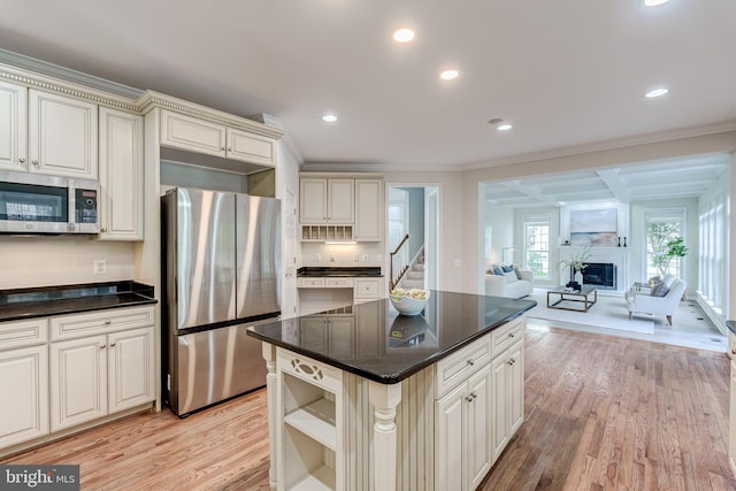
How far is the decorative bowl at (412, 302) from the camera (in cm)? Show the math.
Edge pixels: (389, 298), (429, 298)
Physical span ≈ 24.8 cm
Span in the image = 429 - 389 = 40 px
Focal length ≈ 330 px
Distance from the camera = focal length · physical span / span in the image = 330 · 24.8 / 40 = 204.6 cm
